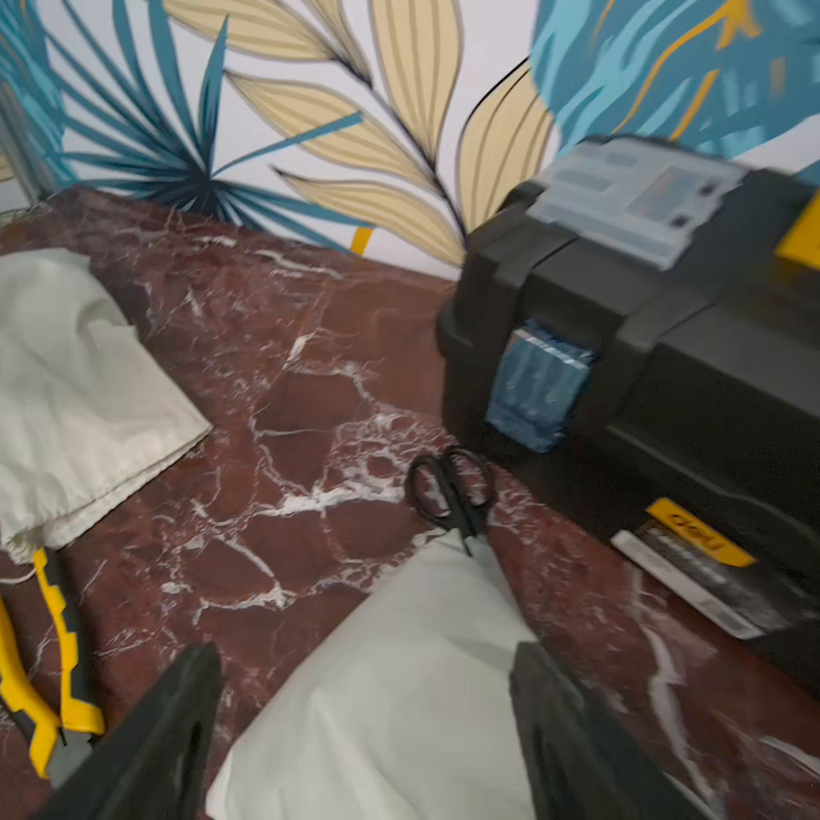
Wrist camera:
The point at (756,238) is 185 mm above the work surface.
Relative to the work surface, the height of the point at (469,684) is 76 mm.
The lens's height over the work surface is 320 mm.
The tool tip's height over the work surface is 215 mm.
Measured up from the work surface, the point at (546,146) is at 141 mm.
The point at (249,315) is 0 mm above the work surface.
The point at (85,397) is 39 mm above the work surface.
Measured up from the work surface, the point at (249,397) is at 0 mm.
